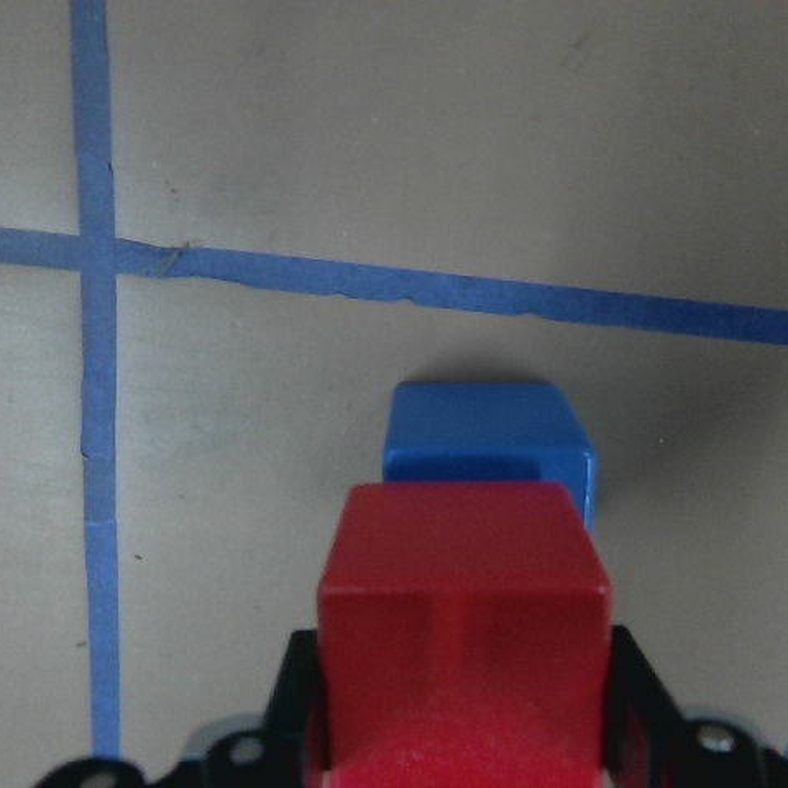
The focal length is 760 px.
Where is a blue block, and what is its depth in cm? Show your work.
Position in the image: (485, 435)
Opposite edges: (389, 413), (597, 463)
Apparent size = sqrt((597 - 389)^2 + (463 - 413)^2) = 214 px
Real size ≈ 5.4 cm
Distance = focal length * real size / apparent size = 760 * 5.4 / 214 = 19.2 cm
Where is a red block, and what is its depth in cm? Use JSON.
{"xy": [463, 608], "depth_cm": 12.5}
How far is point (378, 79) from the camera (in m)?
0.195
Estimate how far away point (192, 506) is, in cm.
23.5
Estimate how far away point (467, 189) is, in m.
0.202
